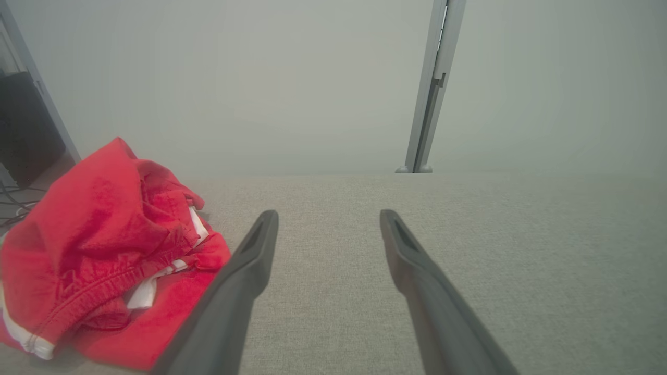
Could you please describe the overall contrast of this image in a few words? Low contrast and slightly hazy
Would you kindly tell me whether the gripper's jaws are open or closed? The gripper's jaws are open, with a clear gap between them.
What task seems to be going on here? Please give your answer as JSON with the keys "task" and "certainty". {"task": "handling or folding a red fabric item", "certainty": "low"}
Let me know the depth of the garment located at (105, 235). Tell me briefly. I'd say 19.4 cm.
From where this photo was taken, how far away is the spot at pixel (342, 28)? Tell me briefly. Somewhere near 57.5 cm.
